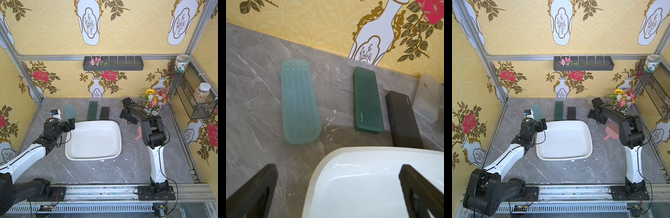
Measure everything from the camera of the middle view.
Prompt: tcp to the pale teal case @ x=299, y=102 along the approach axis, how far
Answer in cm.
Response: 21.1 cm

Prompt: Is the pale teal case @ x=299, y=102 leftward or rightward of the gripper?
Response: left

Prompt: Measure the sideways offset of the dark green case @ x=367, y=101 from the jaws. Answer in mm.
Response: right by 84 mm

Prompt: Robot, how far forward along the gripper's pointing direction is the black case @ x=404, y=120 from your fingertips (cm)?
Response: 22.3 cm

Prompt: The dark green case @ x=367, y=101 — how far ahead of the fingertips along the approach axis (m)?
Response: 0.245 m

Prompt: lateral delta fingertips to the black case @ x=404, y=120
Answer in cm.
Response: right by 18.1 cm

